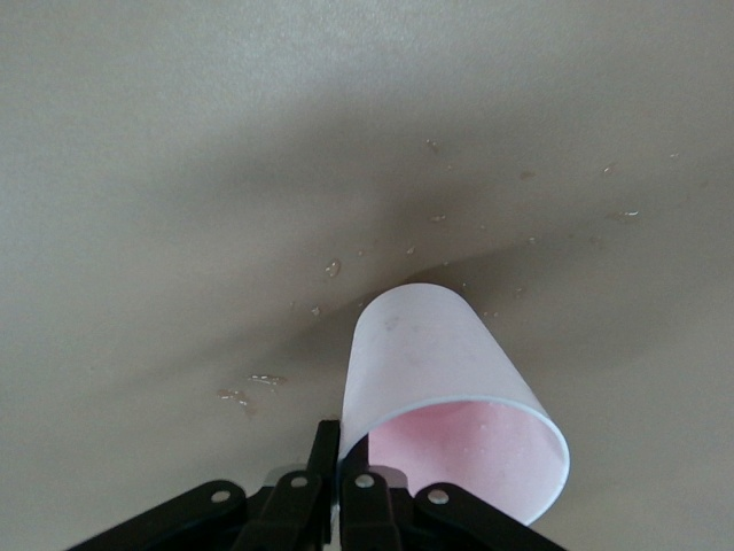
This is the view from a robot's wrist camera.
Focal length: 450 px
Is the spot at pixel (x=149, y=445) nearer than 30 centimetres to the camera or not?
yes

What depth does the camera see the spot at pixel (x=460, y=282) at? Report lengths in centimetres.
about 20.5 centimetres

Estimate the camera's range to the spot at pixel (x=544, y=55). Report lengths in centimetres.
about 16.7 centimetres

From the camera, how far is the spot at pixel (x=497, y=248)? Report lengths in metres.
about 0.199 metres

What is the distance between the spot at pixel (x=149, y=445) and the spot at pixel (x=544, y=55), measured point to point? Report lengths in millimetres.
about 267 millimetres

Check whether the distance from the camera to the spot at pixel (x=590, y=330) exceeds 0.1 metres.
yes

